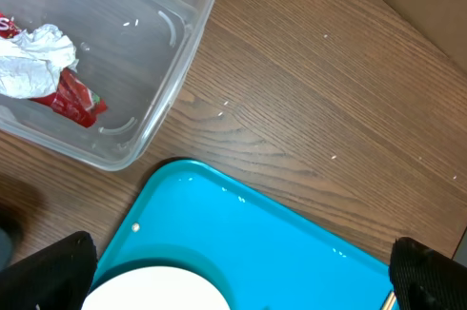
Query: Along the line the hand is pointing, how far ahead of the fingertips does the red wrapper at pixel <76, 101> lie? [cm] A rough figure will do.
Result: Around 21 cm forward.
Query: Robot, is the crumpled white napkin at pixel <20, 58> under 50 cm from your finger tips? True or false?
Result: True
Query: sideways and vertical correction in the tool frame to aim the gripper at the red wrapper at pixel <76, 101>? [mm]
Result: The gripper should go 162 mm to the left and 25 mm down.
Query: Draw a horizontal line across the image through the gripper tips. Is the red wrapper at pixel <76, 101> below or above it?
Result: The red wrapper at pixel <76, 101> appears above the gripper tips in the image.
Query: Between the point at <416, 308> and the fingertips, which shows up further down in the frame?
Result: The point at <416, 308> is further down in the frame.
